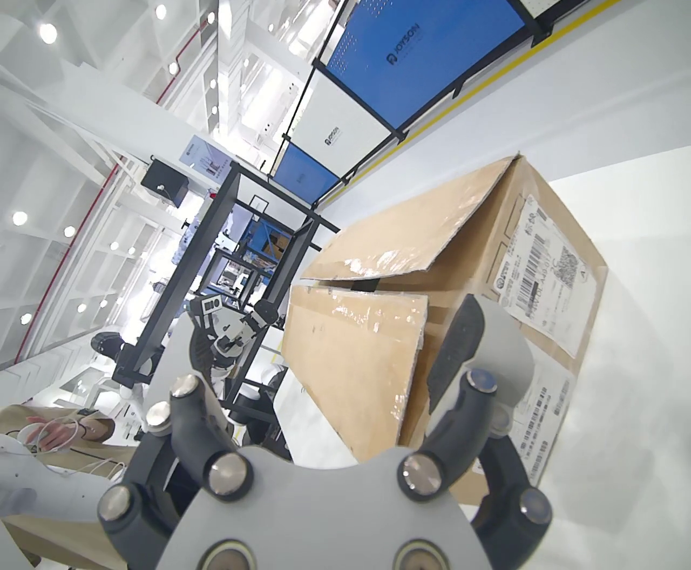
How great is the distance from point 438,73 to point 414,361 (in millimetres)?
2820

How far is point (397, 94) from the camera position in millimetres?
2387

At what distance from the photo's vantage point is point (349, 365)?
0.731 feet

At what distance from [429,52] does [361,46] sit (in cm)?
57.1

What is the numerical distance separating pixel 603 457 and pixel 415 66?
111.24 inches

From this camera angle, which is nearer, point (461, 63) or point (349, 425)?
point (349, 425)

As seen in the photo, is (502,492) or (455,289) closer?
(502,492)

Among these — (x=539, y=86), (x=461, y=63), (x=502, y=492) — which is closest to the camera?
(x=502, y=492)

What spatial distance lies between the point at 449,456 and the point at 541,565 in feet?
0.826

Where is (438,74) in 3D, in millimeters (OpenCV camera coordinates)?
(833, -1827, 2118)

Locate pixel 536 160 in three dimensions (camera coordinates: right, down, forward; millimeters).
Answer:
(941, -606, 1192)

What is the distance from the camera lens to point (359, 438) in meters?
0.183

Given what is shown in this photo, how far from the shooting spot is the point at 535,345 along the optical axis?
18.8cm

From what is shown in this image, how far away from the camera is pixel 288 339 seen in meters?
0.415

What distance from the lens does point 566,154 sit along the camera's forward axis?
1063 millimetres

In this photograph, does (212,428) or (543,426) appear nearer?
(212,428)

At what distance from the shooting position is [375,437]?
170 mm

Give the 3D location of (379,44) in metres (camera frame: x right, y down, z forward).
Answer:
(0.321, -2.015, 2.033)

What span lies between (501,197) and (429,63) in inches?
106.26

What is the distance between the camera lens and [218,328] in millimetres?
555

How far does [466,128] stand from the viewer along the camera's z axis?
73.40 inches

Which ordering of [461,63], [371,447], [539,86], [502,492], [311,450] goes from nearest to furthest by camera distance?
[502,492] → [371,447] → [311,450] → [539,86] → [461,63]

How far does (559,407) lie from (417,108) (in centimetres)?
296.4
